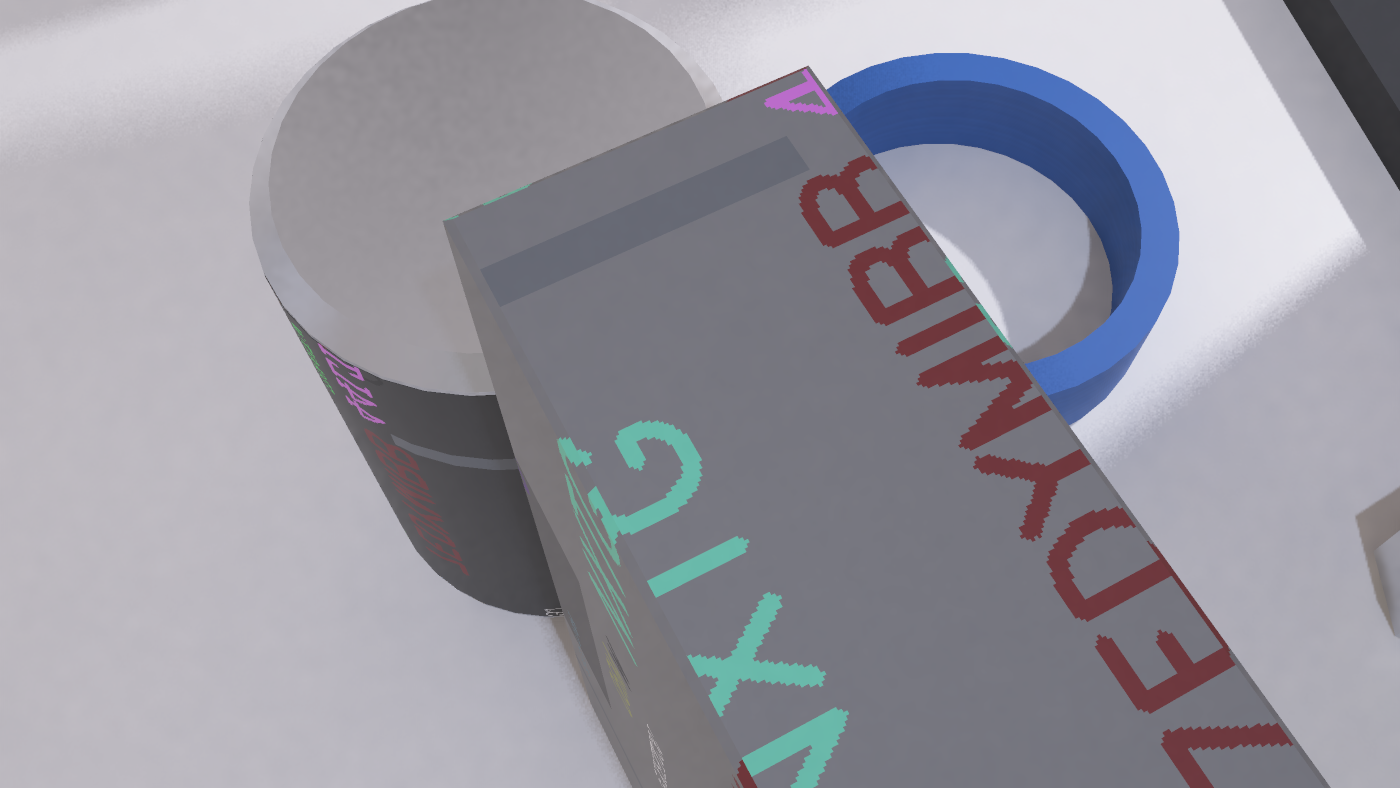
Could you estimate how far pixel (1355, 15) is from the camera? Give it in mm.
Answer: 338mm
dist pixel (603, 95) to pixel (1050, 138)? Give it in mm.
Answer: 152mm
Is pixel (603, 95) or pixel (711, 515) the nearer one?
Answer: Pixel (711, 515)
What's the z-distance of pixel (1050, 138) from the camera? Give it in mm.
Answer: 322mm
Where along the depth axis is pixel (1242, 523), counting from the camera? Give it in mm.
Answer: 292mm
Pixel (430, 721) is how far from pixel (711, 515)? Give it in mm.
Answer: 184mm
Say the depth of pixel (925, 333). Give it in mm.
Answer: 115mm
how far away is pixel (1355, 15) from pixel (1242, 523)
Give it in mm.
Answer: 138mm
